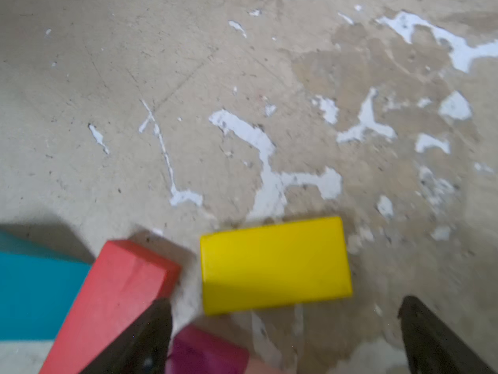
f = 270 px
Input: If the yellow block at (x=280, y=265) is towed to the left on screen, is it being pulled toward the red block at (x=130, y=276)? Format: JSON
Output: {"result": "yes"}
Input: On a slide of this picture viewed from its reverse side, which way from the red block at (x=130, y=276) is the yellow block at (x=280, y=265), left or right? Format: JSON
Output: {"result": "left"}
